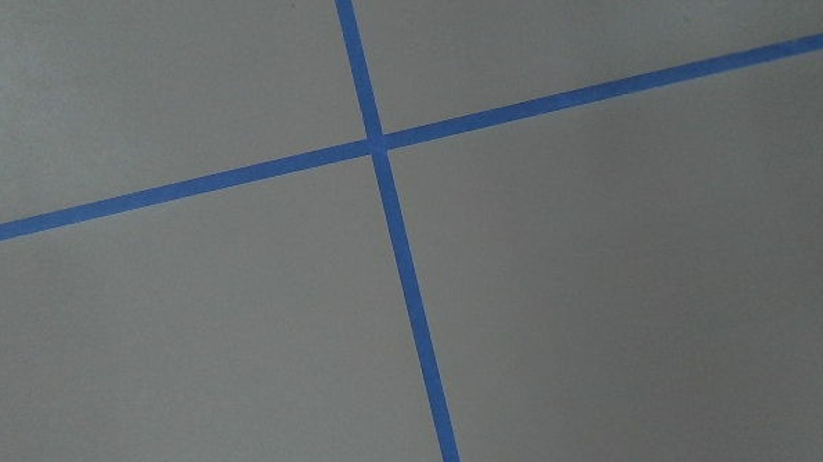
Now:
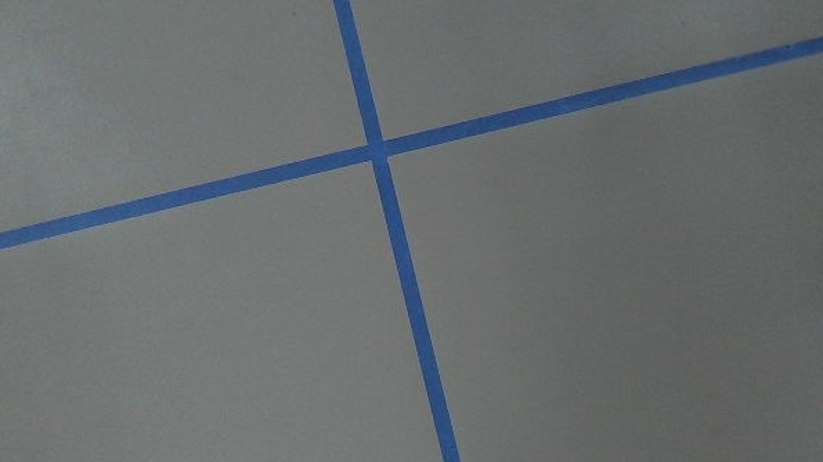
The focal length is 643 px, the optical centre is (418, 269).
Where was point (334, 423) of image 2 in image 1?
[332, 419]
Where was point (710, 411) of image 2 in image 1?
[710, 408]
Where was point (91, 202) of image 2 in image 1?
[88, 195]
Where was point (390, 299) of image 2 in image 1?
[389, 294]
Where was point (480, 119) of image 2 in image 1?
[481, 113]
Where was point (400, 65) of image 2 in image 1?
[400, 58]
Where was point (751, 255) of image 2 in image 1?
[752, 251]
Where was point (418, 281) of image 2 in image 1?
[417, 276]
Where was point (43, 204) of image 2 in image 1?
[39, 196]
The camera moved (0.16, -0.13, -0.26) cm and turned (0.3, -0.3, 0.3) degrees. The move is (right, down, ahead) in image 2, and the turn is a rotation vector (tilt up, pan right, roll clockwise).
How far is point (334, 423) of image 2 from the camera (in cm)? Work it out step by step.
Same point in image 1: (332, 419)
Lens distortion: small
Without the rotation = (332, 419) rotated by (-0.3, 0.3, -0.3) degrees = (336, 423)
Parallax in x = 336 - 334 = 2 px, too small to triangulate
Estimated depth ~ 39.4 cm
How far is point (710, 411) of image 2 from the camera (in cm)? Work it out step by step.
Same point in image 1: (710, 408)
Lens distortion: small
Without the rotation = (710, 408) rotated by (-0.3, 0.3, -0.3) degrees = (715, 410)
Parallax in x = 715 - 710 = 5 px, too small to triangulate
Estimated depth ~ 39.3 cm
